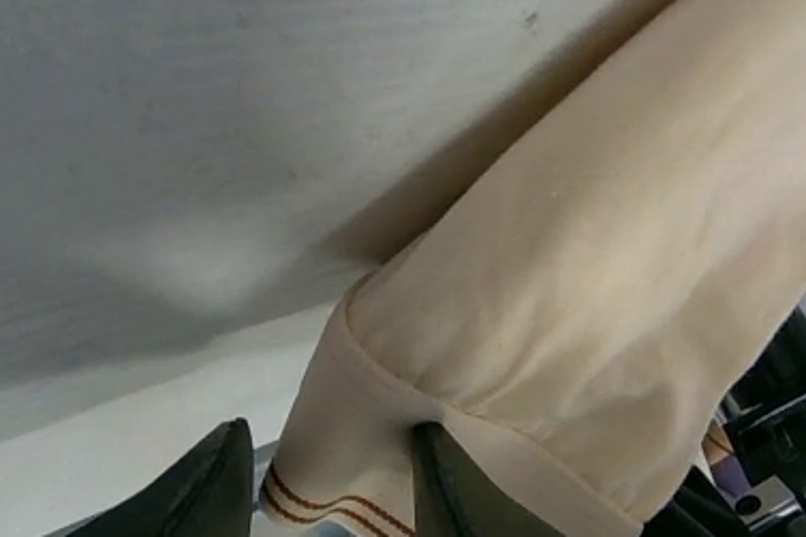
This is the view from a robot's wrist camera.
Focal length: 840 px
[request] To line up with the underwear seen at column 689, row 225, does the gripper go right or left?
[reply] right
[request] Going by the photo, to move the waistband seen at column 328, row 503 to where the underwear seen at column 689, row 225 is, would you go right or left?
[reply] right
[request] Relative to the photo, should the waistband seen at column 328, row 503 be pushed down or up so it arrives at the underwear seen at column 689, row 225?
[reply] up
